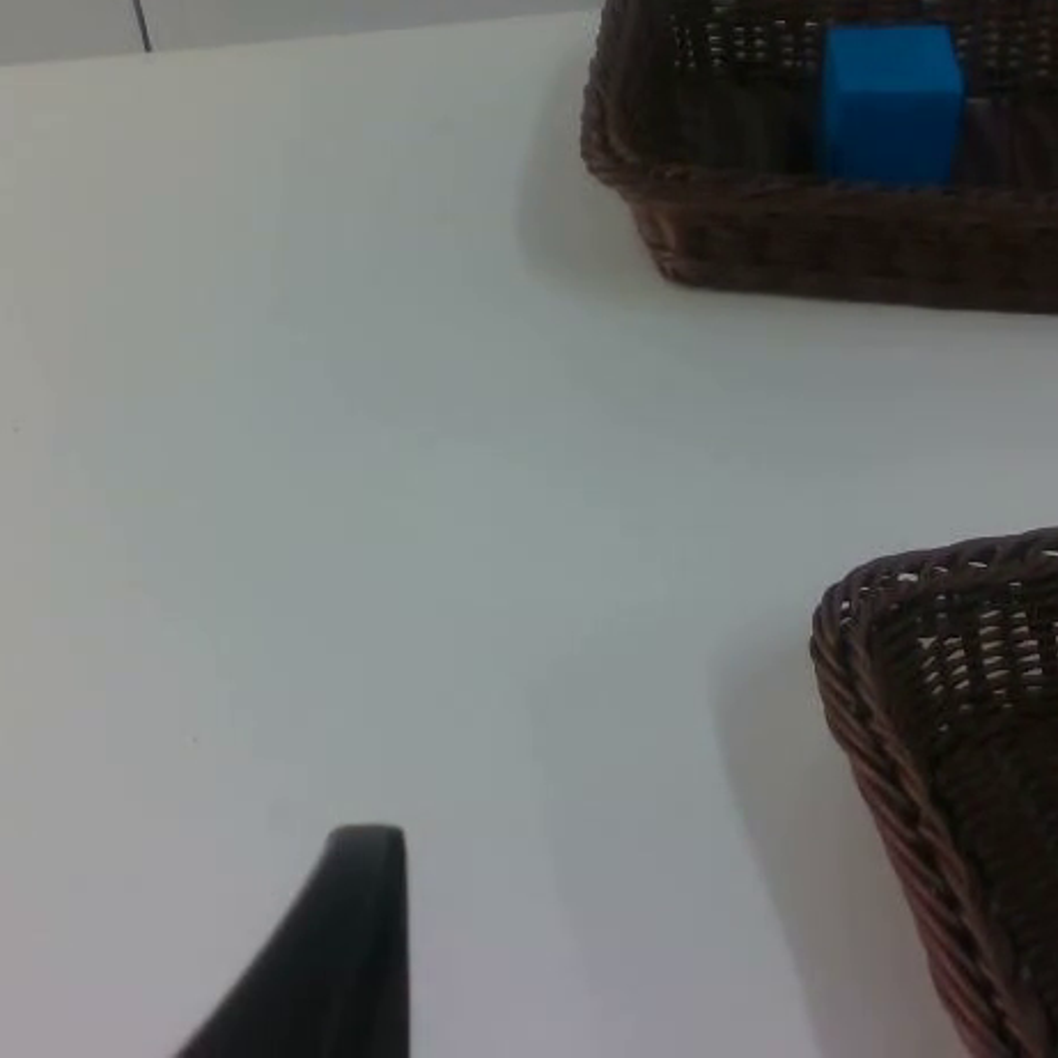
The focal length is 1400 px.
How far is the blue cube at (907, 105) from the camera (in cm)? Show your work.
Physical span ≈ 5.6 cm
Endpoints: (819, 100), (961, 109)
Span in the image = √((961 - 819)² + (109 - 100)²) = 142 px
Depth = focal length × physical span / span in the image = 1400 × 5.6 / 142 = 55.2 cm
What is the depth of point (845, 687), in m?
0.400
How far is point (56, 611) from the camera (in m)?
0.506
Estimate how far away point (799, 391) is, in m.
0.561
